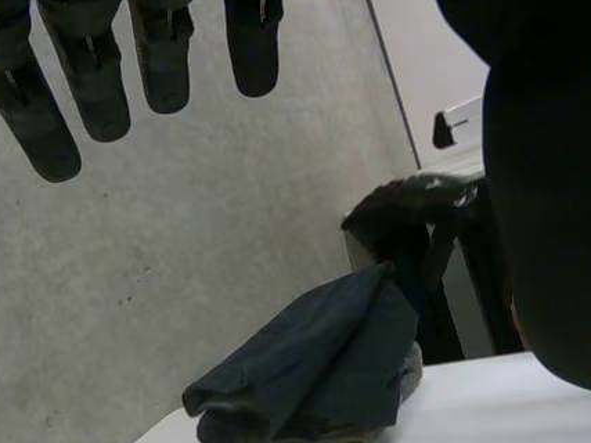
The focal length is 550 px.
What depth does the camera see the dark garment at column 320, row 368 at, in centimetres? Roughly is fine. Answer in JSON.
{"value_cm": 55}
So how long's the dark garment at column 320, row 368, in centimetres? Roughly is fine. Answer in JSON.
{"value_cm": 27}
